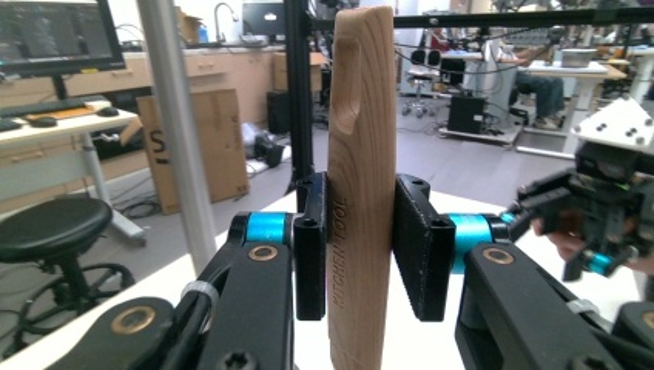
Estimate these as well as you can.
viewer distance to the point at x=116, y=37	161.4 centimeters
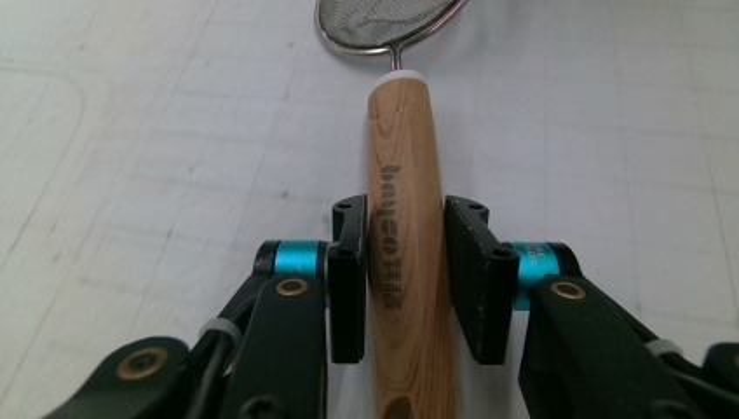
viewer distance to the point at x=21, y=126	15.5 centimeters
